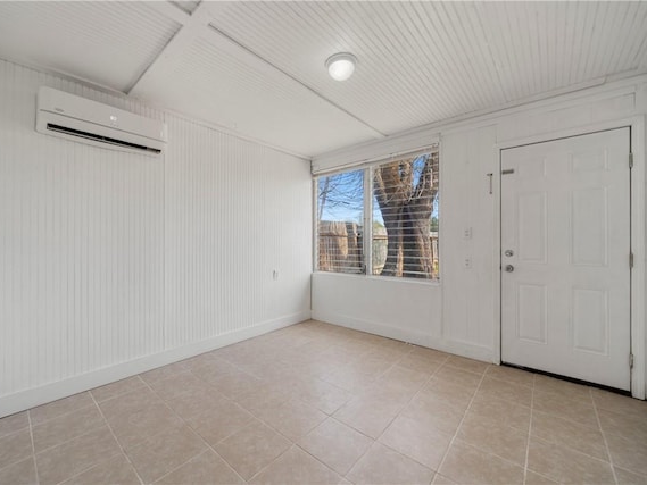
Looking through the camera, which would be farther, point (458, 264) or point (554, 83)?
point (458, 264)

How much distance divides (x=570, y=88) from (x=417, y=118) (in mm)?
1230

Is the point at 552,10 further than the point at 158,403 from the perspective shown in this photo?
No

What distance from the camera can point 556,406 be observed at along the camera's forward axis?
2211 mm

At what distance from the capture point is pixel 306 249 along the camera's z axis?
4473mm

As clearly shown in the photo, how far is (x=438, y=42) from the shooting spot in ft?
6.41

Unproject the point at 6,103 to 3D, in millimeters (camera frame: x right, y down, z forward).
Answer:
(-2271, -993, 1967)

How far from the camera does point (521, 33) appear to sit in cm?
188

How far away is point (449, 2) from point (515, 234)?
81.7 inches

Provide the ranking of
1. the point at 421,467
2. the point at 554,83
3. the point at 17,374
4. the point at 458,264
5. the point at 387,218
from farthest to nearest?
the point at 387,218 → the point at 458,264 → the point at 554,83 → the point at 17,374 → the point at 421,467

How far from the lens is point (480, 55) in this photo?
209cm

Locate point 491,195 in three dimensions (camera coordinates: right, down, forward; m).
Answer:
(1.66, -0.46, 2.95)

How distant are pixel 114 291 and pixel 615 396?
417cm

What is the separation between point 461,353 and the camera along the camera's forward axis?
3123 mm

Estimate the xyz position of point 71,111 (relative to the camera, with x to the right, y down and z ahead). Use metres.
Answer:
(-1.89, -0.98, 2.08)

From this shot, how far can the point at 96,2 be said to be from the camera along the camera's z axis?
1540mm

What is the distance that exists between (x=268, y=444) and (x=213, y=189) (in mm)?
2533

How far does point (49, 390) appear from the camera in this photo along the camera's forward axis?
212 centimetres

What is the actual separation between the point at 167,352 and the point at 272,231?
74.4 inches

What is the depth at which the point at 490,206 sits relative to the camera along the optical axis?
2958mm

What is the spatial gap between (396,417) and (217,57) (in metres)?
2.82

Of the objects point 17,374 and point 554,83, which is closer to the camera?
point 17,374

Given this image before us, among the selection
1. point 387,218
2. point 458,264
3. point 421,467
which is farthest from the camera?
point 387,218
